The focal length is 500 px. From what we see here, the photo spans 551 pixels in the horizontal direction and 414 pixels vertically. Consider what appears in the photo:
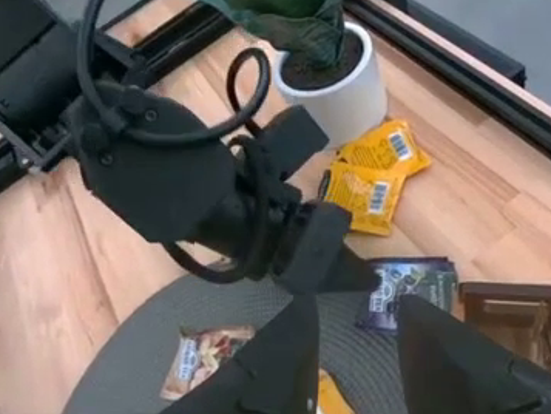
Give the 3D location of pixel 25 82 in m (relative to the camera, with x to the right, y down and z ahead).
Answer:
(-0.131, -0.065, 0.276)

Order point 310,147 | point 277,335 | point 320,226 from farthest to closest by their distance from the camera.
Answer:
point 310,147, point 320,226, point 277,335

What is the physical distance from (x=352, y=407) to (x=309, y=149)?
0.185 m

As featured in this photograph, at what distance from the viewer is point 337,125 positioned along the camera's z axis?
462 millimetres

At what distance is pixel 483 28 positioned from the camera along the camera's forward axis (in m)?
1.663

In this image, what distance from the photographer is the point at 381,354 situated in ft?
1.185

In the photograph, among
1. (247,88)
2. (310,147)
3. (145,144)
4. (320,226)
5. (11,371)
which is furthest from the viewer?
(247,88)

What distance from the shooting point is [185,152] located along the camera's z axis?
0.777 ft

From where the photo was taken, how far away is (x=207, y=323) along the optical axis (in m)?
0.433

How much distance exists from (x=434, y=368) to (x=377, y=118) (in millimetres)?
417

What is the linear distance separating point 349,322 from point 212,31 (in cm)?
44.5

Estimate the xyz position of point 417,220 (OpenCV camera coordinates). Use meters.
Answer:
(0.119, 0.011, 0.412)

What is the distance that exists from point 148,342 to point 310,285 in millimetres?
230

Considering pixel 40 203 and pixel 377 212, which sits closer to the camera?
pixel 377 212

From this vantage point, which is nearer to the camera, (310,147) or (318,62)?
(310,147)

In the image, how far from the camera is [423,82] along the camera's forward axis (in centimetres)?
49.3

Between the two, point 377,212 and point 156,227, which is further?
point 377,212

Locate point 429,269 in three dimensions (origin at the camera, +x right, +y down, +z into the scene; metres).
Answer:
(0.118, 0.048, 0.372)

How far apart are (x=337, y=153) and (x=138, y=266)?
0.224m

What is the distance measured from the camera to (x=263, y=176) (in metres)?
0.318

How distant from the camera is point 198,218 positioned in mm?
239

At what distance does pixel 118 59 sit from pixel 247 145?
8.8 centimetres

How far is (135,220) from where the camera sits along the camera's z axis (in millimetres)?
230
